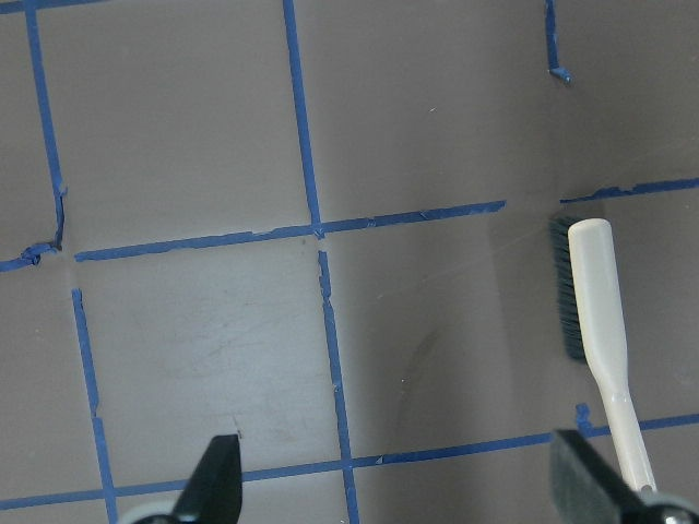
What is the Euclidean distance from the gripper fingertips to the brush at (x=595, y=332)?
=> 34.8 cm.
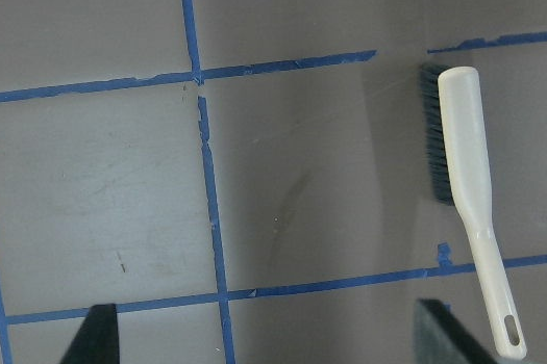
What is the Euclidean distance from the gripper fingertips to the brush at (x=452, y=92)?
=> 36.0 cm.
